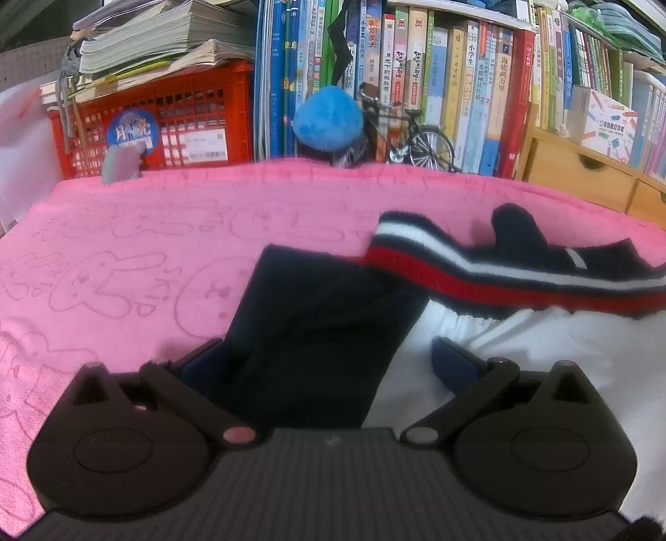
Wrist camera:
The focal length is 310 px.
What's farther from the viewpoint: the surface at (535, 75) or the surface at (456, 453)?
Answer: The surface at (535, 75).
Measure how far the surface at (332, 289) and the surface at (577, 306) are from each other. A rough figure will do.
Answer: 6 inches.
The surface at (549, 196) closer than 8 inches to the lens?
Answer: No.
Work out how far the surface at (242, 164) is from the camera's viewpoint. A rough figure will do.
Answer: 14 inches.
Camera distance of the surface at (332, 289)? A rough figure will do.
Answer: 6 inches.
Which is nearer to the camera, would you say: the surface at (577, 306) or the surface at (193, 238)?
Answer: The surface at (577, 306).
